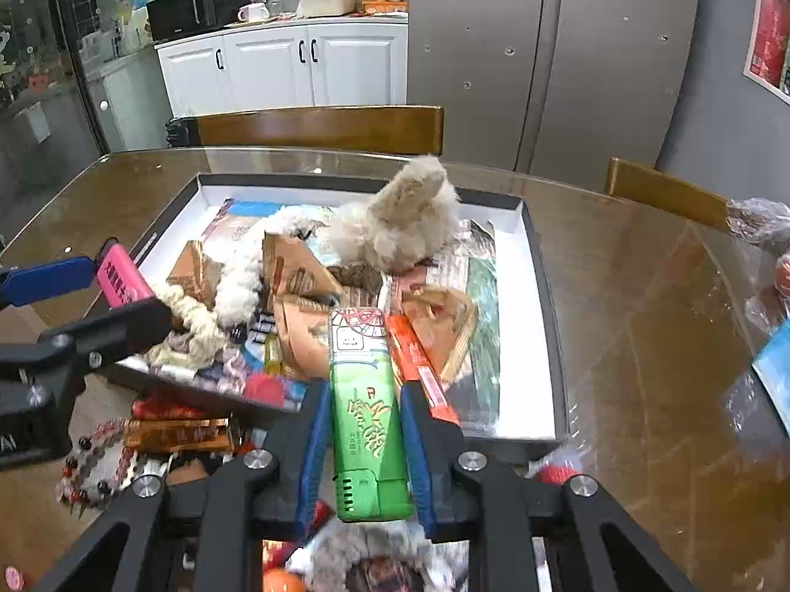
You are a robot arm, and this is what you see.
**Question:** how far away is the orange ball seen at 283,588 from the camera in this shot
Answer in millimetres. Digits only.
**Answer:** 128

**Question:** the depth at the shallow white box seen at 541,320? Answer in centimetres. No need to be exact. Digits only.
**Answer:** 22

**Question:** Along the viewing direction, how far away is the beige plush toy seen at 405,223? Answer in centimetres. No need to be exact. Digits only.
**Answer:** 25

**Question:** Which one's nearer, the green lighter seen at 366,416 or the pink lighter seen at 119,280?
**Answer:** green lighter

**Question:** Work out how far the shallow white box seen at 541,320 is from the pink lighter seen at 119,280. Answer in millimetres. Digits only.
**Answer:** 245

